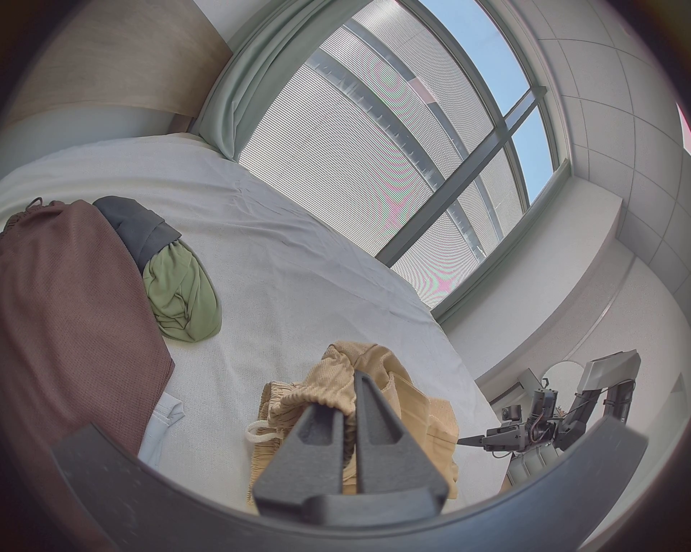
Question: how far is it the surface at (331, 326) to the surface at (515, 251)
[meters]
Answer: 2.240 m

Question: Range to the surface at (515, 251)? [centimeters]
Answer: 156.0 cm

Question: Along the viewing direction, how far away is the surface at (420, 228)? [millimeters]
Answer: 1366 mm

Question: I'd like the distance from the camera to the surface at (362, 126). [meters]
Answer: 0.939 m

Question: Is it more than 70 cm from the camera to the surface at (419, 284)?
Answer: Yes

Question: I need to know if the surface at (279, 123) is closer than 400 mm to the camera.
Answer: No

